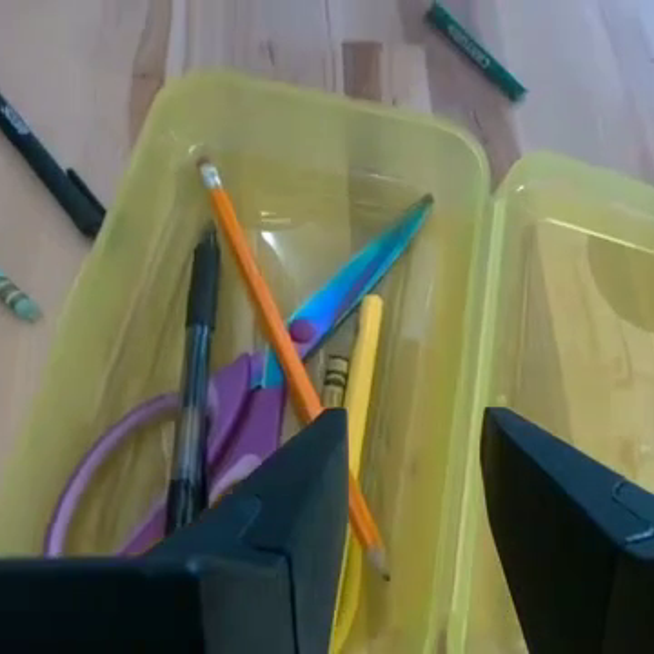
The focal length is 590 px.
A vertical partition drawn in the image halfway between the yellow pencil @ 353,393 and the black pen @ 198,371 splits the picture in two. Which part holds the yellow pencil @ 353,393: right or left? right
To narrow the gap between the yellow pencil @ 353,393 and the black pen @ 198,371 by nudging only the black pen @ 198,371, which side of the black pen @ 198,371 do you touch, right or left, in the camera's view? left
